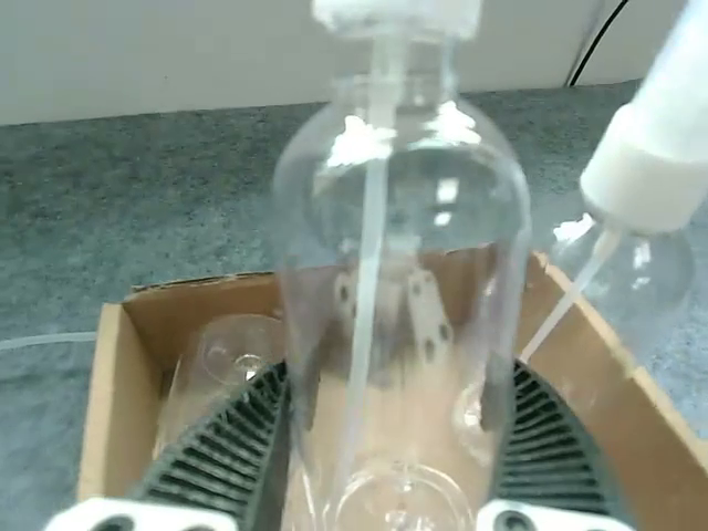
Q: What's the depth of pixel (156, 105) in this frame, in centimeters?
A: 32.7 cm
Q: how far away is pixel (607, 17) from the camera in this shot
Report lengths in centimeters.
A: 38.8 cm
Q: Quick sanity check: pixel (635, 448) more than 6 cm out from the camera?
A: Yes
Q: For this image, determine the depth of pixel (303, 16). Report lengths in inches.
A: 12.4 in
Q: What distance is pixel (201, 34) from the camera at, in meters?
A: 0.305 m
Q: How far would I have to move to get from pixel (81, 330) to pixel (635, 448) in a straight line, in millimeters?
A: 206 mm
